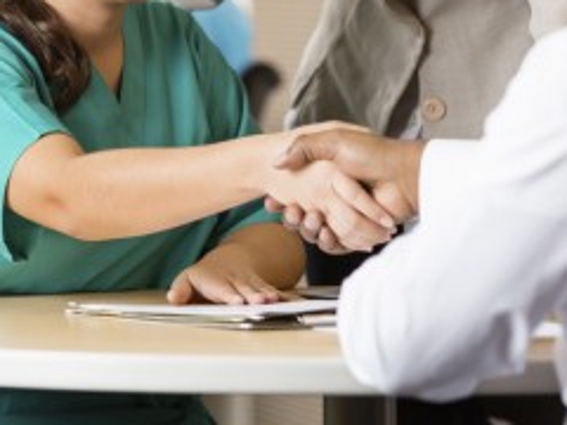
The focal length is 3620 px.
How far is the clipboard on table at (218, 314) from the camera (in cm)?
329.2
